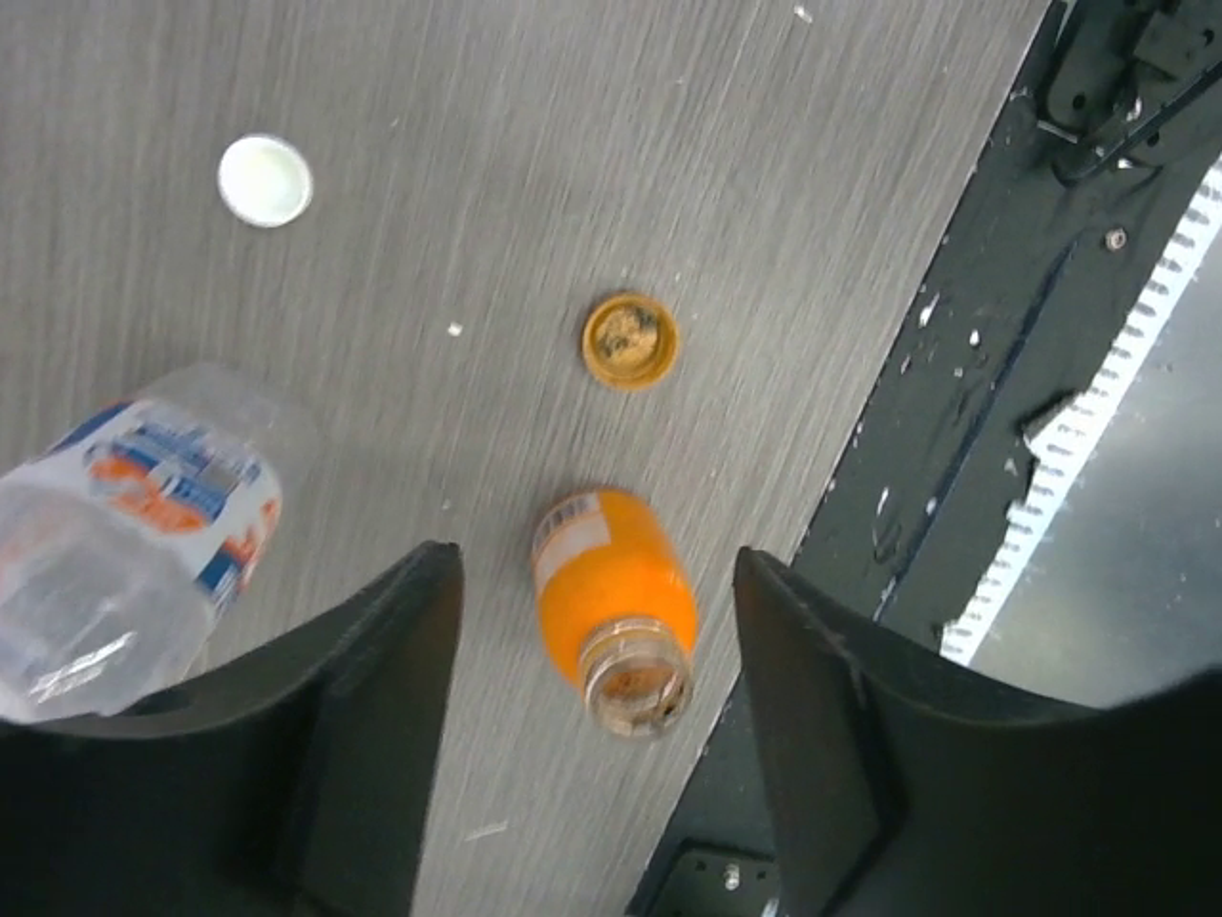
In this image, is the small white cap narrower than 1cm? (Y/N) N.
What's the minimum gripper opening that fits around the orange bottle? ~5.9cm.
